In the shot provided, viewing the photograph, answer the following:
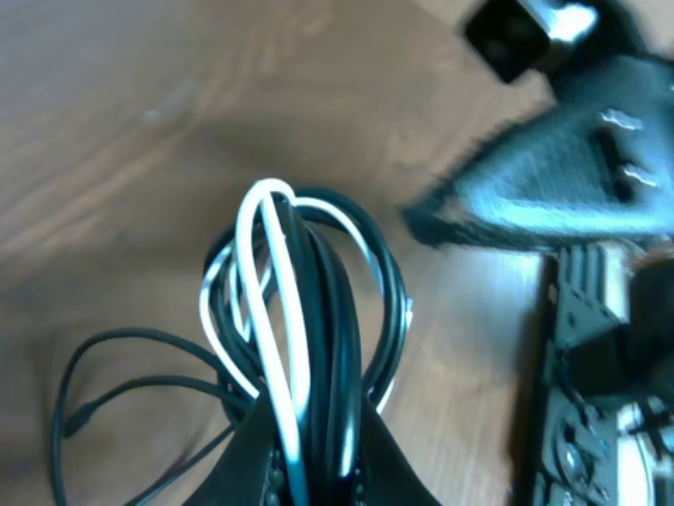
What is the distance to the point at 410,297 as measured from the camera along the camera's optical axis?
42.1cm

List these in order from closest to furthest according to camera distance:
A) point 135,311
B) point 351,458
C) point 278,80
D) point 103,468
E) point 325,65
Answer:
point 351,458
point 103,468
point 135,311
point 278,80
point 325,65

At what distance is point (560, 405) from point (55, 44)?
0.570 m

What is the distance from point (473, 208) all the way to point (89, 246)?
29.0 cm

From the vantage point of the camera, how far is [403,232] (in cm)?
46.3

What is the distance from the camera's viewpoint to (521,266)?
501 mm

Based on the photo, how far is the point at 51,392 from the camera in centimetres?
27.3

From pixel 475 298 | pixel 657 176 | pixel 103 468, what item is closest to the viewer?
pixel 657 176

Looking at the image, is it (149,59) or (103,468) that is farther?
(149,59)

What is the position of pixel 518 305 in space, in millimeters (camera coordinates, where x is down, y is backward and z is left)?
(53, -466, -182)

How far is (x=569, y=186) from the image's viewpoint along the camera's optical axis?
0.542 ft

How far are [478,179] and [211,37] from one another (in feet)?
1.553

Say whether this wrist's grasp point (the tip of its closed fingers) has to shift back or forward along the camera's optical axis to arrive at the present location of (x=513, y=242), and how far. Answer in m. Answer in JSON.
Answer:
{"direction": "forward", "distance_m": 0.079}

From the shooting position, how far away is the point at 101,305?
0.313 metres

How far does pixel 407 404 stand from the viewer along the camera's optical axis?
0.361 metres

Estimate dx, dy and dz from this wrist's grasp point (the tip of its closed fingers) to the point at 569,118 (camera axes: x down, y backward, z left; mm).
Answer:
(-82, -70, -88)

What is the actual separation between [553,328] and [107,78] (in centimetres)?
49.3

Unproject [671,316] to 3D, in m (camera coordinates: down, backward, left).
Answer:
(0.042, -0.304, -0.218)

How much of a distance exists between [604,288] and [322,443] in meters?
0.497

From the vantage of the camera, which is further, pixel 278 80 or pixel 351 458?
pixel 278 80

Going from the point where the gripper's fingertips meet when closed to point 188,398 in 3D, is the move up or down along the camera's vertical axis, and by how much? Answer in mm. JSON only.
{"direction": "down", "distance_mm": 64}

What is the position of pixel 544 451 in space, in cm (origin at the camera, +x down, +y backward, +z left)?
(15.2, -35.2, -15.7)

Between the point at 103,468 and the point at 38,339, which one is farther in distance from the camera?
the point at 38,339

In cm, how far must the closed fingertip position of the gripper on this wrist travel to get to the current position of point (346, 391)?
2.0

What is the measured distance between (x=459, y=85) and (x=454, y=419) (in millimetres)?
498

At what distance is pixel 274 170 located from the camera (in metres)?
0.446

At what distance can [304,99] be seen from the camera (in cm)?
52.6
